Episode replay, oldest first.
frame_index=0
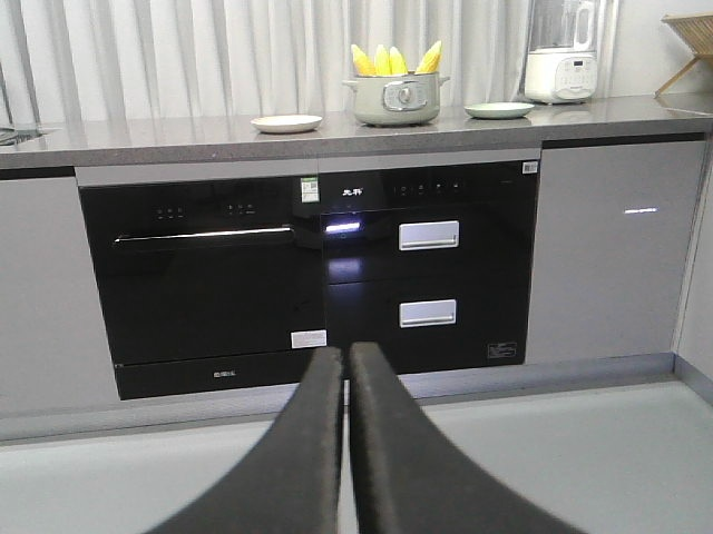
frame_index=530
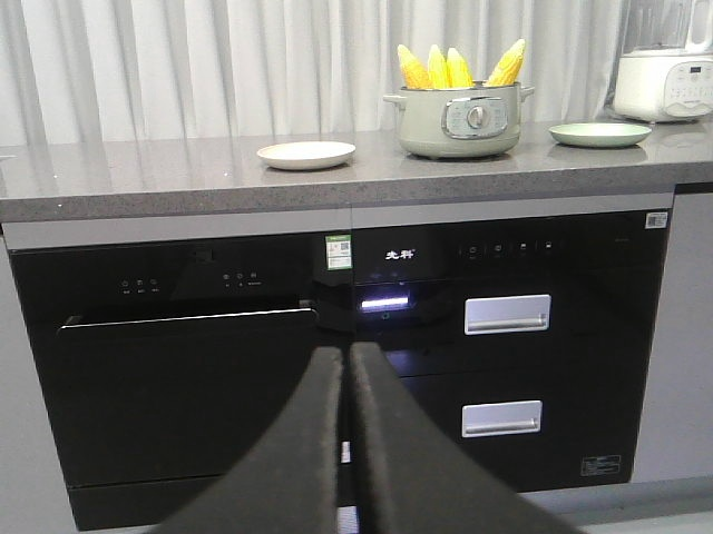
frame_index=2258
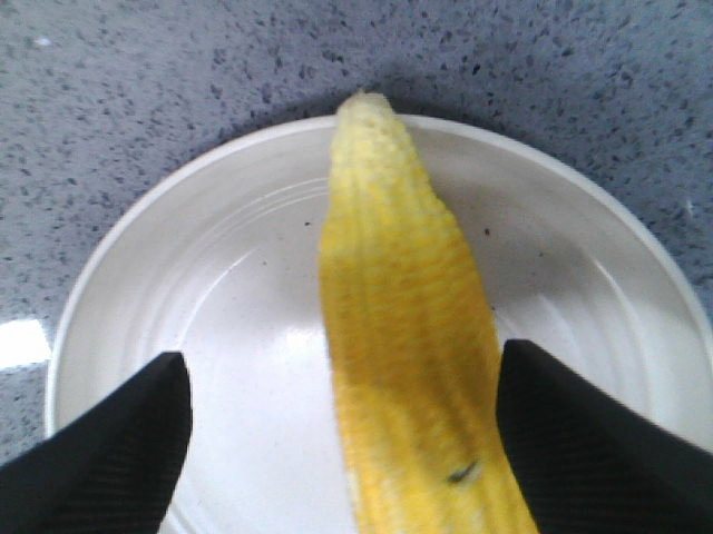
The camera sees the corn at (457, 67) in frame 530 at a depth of 3.8 ft.
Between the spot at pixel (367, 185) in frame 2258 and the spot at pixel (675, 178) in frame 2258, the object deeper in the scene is the spot at pixel (675, 178) in frame 2258.
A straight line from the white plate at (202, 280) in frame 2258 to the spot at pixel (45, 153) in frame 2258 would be 0.2 ft long.
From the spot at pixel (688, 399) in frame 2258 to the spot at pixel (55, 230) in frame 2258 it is 0.7 ft.
